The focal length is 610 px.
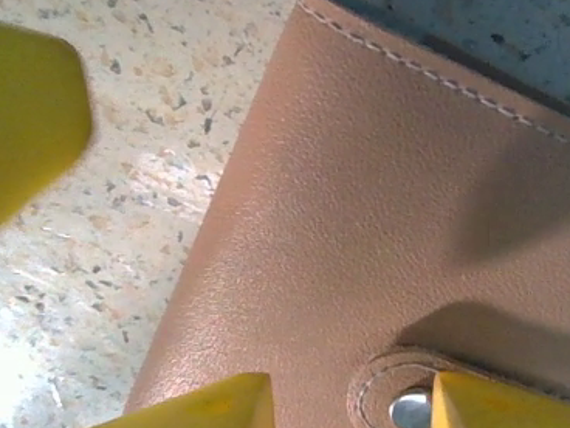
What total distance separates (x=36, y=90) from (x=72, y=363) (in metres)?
0.097

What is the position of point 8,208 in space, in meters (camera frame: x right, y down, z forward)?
(-0.030, -0.001, 0.070)

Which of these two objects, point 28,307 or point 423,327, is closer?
point 423,327

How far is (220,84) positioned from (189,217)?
29mm

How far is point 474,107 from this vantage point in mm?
83

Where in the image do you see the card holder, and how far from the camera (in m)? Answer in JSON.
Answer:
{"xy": [434, 219], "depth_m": 0.091}

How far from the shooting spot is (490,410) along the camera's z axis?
0.076 metres

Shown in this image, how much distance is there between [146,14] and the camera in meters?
0.112

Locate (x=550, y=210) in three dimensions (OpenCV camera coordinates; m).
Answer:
(0.039, -0.001, 0.087)

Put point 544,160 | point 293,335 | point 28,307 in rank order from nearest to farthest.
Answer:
point 544,160
point 293,335
point 28,307

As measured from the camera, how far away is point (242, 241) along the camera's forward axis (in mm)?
101

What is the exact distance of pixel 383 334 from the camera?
0.101 meters

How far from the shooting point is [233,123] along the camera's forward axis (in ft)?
0.382

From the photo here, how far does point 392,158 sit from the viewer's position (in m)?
0.089

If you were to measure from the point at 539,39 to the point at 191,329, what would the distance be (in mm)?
79

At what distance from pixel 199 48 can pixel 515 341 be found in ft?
0.248

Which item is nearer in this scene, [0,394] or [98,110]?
[98,110]

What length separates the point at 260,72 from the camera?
11.1 centimetres
